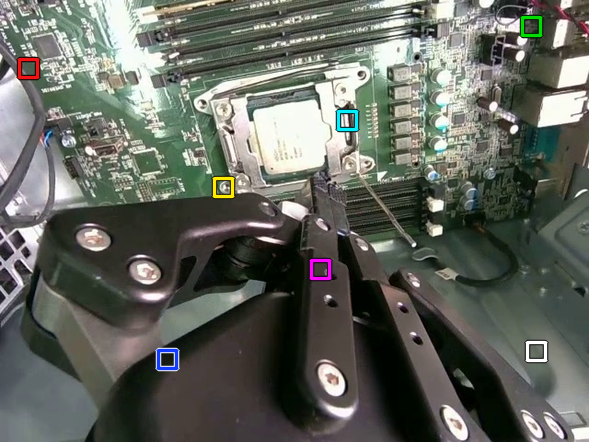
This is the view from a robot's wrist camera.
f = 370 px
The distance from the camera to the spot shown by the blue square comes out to 6.2 centimetres.
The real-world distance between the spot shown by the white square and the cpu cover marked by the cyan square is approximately 15.8 centimetres.
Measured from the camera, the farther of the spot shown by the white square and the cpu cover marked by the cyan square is the cpu cover marked by the cyan square.
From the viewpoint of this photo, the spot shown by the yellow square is 24.4 centimetres away.
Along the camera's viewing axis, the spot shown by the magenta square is 9.4 centimetres out.
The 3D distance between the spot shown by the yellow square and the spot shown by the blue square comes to 19.0 centimetres.
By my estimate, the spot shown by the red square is 20.1 centimetres from the camera.
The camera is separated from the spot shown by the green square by 19.7 centimetres.
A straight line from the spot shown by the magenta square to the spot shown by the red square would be 21.2 centimetres long.
